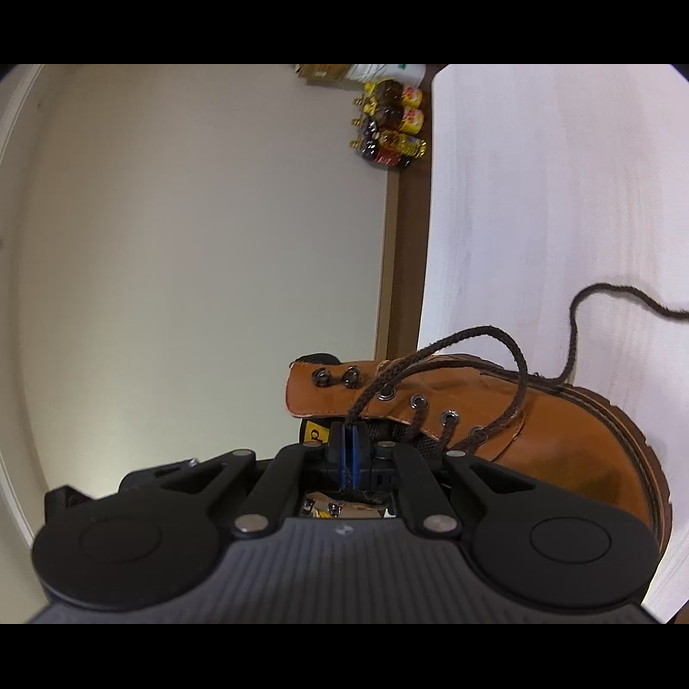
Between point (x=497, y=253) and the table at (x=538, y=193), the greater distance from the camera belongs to point (x=497, y=253).
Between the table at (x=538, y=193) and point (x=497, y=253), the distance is 0.08 m.
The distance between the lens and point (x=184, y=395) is 1.64 m.
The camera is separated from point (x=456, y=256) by 0.37 m.
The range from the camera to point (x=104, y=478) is 1.49 m.
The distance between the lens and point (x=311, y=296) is 1.79 m.
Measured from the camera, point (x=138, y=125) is 1.17 m away.
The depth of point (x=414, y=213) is 1.67 m.
